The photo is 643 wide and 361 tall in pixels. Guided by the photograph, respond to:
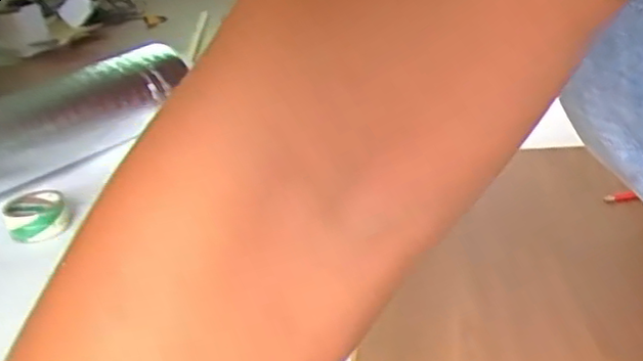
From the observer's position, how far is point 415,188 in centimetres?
16.2

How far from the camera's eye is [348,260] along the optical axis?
172 mm

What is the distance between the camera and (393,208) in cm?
16.5

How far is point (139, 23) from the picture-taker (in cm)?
207.3

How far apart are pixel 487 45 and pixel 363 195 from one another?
0.155ft

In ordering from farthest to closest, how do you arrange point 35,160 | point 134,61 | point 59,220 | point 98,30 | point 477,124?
point 98,30
point 134,61
point 35,160
point 59,220
point 477,124

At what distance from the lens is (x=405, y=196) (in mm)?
163

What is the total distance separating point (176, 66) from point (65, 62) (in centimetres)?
80.2

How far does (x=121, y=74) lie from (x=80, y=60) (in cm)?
84.7

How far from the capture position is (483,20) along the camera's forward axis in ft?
0.446

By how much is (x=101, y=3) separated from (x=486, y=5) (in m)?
2.259

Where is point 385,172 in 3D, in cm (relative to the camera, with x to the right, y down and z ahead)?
(1.6, -0.2, 15.9)

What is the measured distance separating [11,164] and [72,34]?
100.4 centimetres

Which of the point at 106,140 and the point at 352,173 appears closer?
the point at 352,173

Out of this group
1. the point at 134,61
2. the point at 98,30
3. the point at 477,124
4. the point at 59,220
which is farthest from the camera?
the point at 98,30

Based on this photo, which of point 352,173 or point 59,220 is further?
point 59,220

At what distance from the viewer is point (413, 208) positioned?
0.546ft

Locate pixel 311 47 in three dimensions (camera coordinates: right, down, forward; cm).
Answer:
(-0.2, -3.4, 16.6)

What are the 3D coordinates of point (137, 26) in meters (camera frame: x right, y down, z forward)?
(-0.585, -0.492, 2.079)

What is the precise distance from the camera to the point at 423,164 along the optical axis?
15.8 centimetres

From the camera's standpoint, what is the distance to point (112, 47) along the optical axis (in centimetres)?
202.9

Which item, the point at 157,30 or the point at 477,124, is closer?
the point at 477,124

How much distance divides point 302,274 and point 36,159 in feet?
3.281
